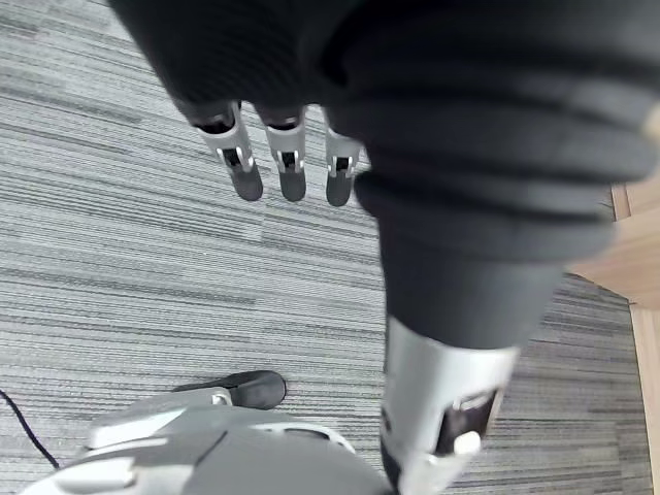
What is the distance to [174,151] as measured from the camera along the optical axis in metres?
0.576

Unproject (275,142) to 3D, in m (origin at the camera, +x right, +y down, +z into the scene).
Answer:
(-0.032, -0.059, 0.162)

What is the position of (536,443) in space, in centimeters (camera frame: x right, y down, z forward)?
(47.7, 45.1, 74.3)

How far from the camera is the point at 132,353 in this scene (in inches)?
19.90

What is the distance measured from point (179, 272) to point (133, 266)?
7.1 centimetres

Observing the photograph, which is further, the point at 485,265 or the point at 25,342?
the point at 25,342

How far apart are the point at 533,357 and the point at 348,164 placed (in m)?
0.872

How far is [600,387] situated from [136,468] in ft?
3.699

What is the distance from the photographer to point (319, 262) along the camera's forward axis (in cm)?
63.0

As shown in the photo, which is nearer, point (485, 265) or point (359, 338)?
point (485, 265)

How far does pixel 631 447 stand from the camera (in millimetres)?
844

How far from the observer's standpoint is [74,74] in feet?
1.786

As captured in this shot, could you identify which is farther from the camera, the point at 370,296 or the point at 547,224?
the point at 370,296

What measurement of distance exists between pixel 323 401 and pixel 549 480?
60.7 cm

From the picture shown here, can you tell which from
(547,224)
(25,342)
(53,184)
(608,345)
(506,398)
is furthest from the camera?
(608,345)

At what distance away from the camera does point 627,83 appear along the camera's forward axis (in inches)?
1.51

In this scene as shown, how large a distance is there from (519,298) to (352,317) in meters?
0.593

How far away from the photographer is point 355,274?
650 mm

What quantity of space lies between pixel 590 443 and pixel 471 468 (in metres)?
0.382

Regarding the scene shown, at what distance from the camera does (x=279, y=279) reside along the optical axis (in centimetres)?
59.9

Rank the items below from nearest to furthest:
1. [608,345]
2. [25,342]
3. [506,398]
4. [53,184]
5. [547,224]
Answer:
[547,224], [25,342], [53,184], [506,398], [608,345]

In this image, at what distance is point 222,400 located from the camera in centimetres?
38.0

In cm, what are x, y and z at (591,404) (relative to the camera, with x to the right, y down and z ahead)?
(67.8, 39.8, 82.6)
